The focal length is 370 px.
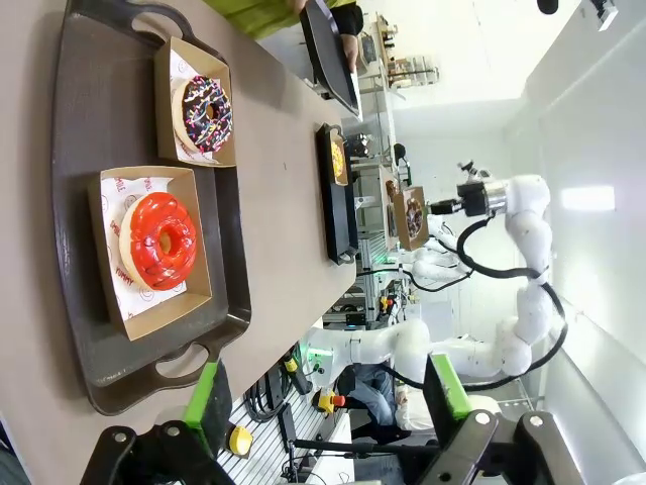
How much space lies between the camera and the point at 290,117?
0.763 metres

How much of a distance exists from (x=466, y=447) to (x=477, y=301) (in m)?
4.417

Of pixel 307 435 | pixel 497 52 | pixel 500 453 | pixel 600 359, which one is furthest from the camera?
pixel 497 52

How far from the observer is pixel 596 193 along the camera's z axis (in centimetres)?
249.8

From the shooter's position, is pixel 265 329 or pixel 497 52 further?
pixel 497 52

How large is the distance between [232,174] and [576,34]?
3457 mm

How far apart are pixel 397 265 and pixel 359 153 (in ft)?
3.762

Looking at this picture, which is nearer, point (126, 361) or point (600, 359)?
point (126, 361)

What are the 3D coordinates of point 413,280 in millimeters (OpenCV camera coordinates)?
(751, 272, 2942)

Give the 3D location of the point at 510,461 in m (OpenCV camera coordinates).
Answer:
(0.056, 0.064, 0.086)

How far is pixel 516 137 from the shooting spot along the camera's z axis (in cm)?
425.1

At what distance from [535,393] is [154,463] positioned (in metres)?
5.067

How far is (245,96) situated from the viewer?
574mm

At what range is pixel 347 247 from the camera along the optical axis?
1.141m

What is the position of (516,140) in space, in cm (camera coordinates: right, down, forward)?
(258.7, -141.7, 426.1)

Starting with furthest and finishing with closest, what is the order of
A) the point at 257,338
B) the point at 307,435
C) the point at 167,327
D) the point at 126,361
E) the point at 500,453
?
the point at 307,435 → the point at 257,338 → the point at 167,327 → the point at 126,361 → the point at 500,453

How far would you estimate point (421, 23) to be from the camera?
4116 mm

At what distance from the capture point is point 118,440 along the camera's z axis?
0.254 ft

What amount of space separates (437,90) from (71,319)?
4777 millimetres

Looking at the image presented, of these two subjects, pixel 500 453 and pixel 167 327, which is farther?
pixel 167 327

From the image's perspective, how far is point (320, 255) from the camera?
894 millimetres

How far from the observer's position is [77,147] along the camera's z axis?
0.260 meters

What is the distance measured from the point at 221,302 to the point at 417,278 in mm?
2630
